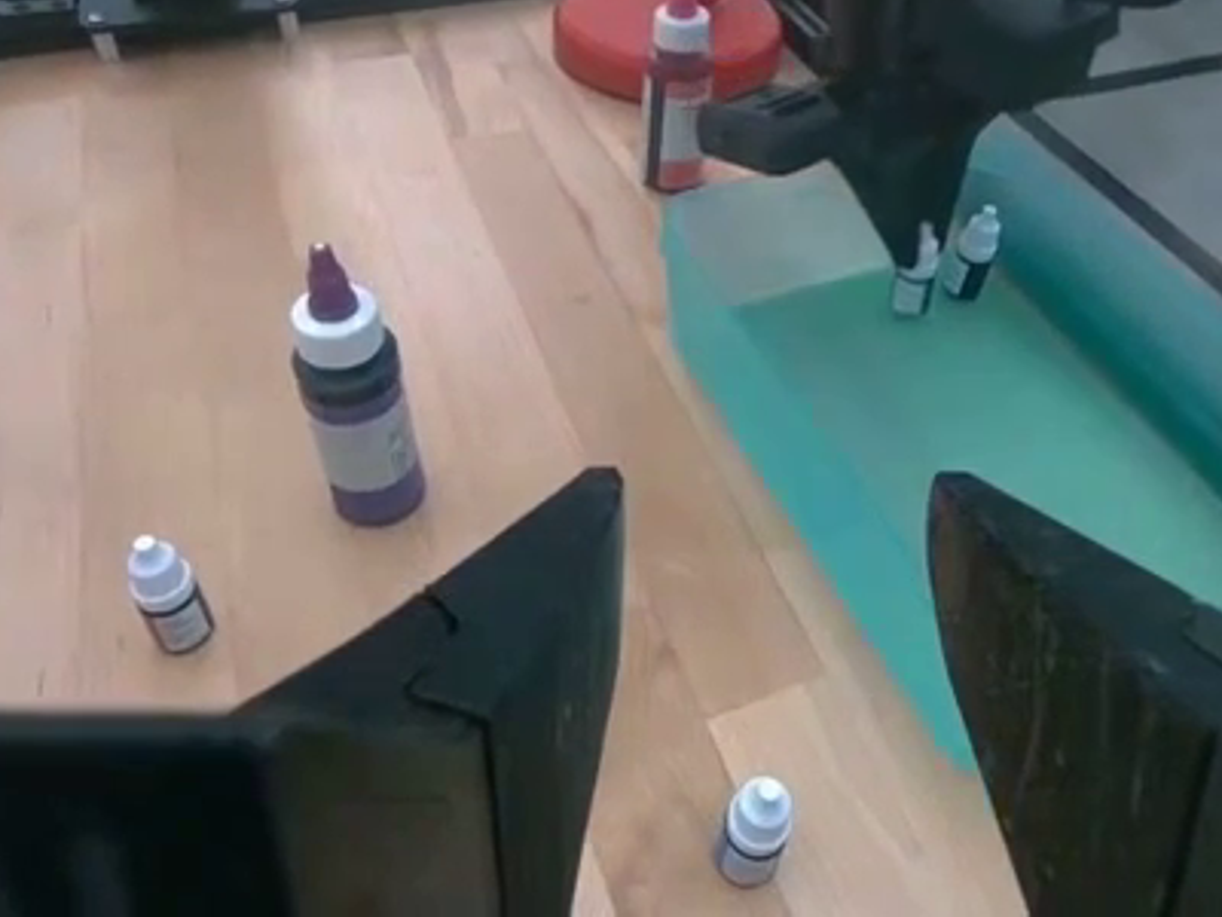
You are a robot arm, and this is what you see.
**If this photo were flipped upside down, would the purple bottle @ <346, 346> appear below the small whitish bottle @ <172, 600>?**
yes

**Does hugging the right side of the frame give more or less clearance from the small whitish bottle @ <172, 600> than hugging the left side?**
more

**To remove the small whitish bottle @ <172, 600> from the shot by discarding one half, right or left, which half goes?**
left

